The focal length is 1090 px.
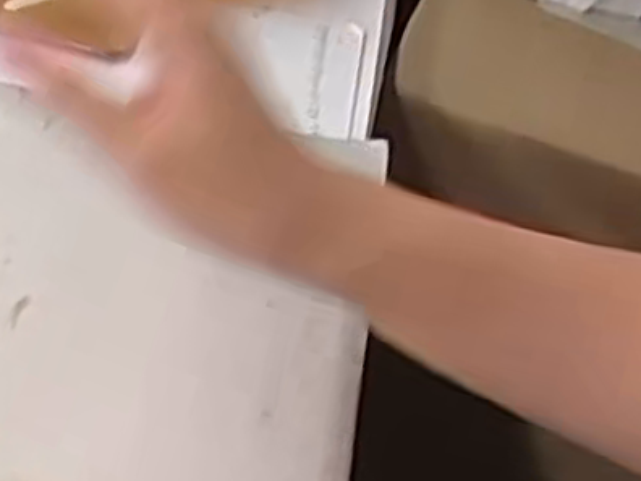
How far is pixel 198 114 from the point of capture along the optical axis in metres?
0.32

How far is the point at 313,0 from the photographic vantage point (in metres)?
0.55

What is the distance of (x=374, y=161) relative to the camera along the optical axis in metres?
0.49

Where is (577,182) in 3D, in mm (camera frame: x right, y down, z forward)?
(122, -29, 555)

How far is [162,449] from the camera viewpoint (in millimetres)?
385

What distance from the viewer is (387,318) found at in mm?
386

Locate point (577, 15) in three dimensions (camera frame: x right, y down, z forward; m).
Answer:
(0.139, -0.125, 0.625)

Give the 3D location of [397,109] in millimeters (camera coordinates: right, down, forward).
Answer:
(37, -65, 546)

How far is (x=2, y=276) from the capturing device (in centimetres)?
42.2

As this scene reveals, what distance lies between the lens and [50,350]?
0.40 meters

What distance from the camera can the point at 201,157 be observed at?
0.33 m

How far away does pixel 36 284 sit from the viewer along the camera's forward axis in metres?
0.42
